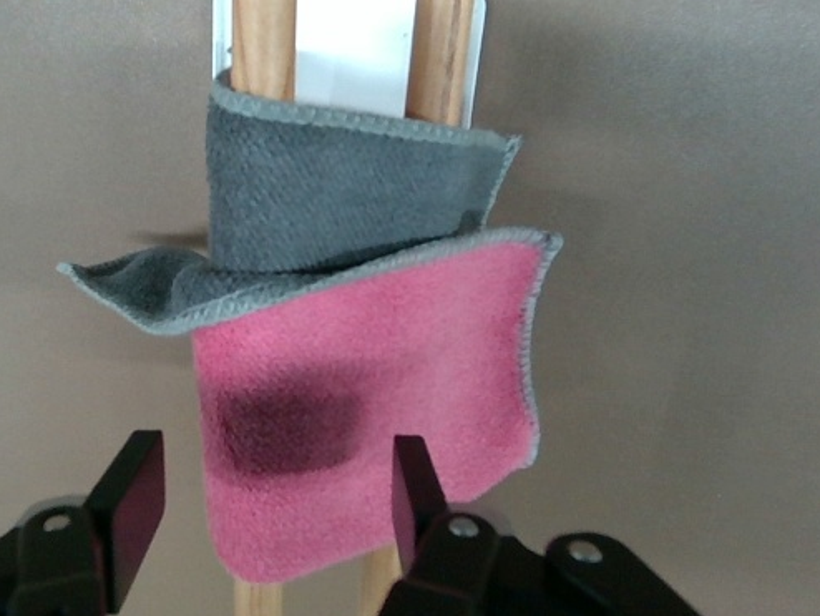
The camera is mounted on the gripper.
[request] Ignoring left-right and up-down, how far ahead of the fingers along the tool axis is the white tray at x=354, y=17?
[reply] 10.2 centimetres
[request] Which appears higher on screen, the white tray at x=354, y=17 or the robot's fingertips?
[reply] the white tray at x=354, y=17
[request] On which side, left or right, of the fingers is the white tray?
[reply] right
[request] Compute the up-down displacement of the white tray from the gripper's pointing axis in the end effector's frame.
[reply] up: 14.3 centimetres
